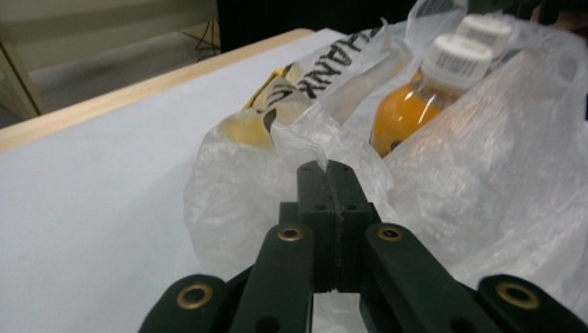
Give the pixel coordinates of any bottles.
(416, 97)

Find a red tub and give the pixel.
The camera can't see the red tub from here.

